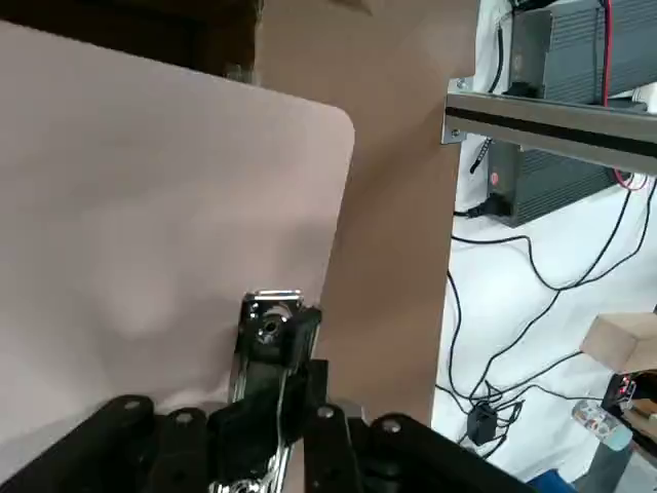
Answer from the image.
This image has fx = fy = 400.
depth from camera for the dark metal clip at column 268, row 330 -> It's 13.5 cm away.
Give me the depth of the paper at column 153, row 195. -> Depth: 10.9 cm.
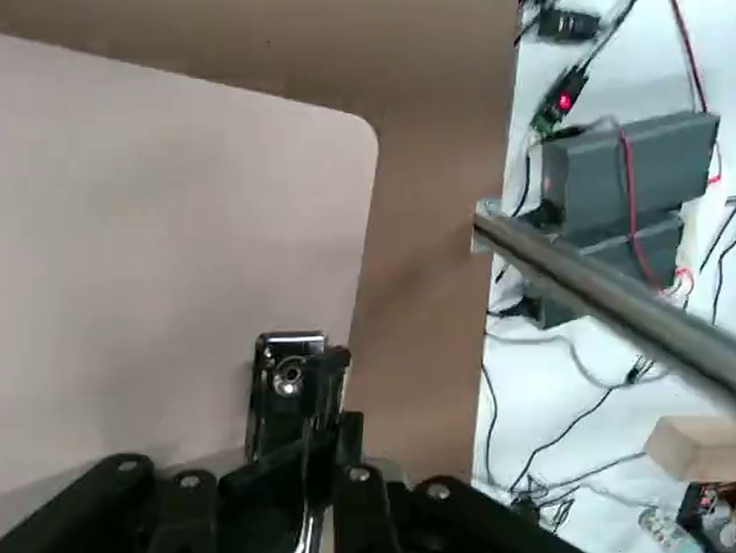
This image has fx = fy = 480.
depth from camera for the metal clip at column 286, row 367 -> It's 12.9 cm away.
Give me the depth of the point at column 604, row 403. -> Depth: 90.4 cm.
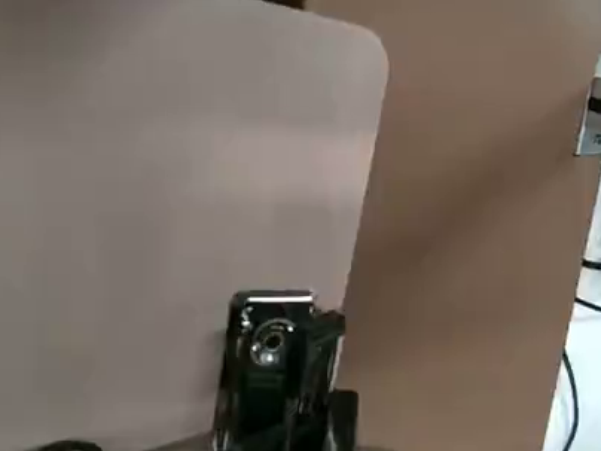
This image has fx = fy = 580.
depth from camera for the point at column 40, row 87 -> It's 10.4 cm away.
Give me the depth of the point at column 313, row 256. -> Depth: 14.4 cm.
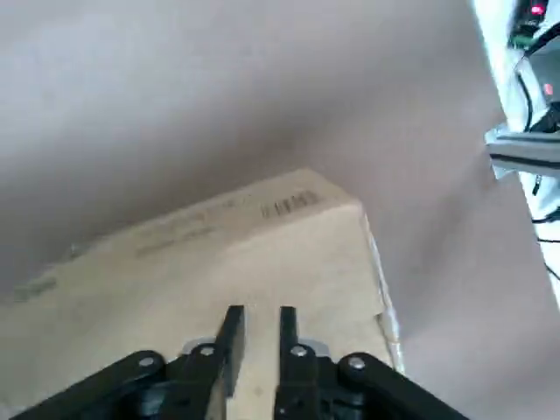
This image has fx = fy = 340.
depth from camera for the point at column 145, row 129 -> It's 42.7 cm away.
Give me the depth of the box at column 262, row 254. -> Depth: 27.9 cm.
